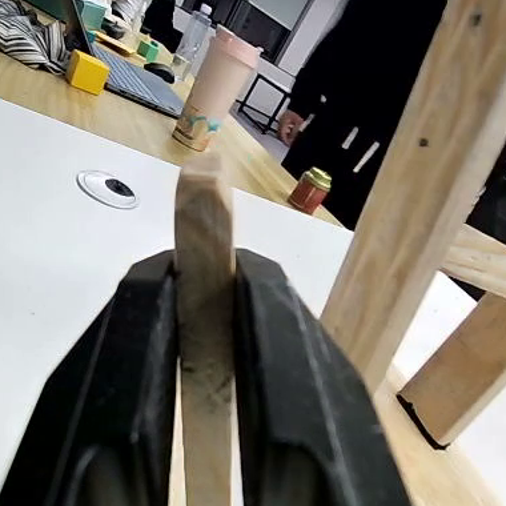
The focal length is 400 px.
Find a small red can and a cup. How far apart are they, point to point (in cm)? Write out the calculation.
Small red can: pixel (312, 189), depth ~ 66.0 cm
Cup: pixel (229, 64), depth ~ 64.2 cm
Gap in the image plane ~ 24.1 cm
Depth gap = 66.0 - 64.2 = 1.8 cm
Total distance = sqrt(gap in the image plane**2 + depth gap**2) = sqrt(24.1**2 + 1.8**2) = 24.2 cm
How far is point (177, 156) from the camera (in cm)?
63.5
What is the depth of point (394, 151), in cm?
17.4
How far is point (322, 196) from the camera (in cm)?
67.1
